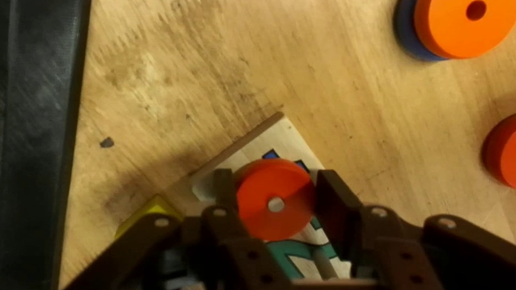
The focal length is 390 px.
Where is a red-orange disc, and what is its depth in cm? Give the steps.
Location: (276, 182)
Endpoints: (275, 159), (275, 239)
Size in the image = 239 - 159 = 80 px
Physical size ≈ 3.4 cm
Distance = focal length × physical size / size in the image = 390 × 3.4 / 80 = 16.6 cm
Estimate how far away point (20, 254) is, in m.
0.18
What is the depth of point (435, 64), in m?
0.17
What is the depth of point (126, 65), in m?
0.17
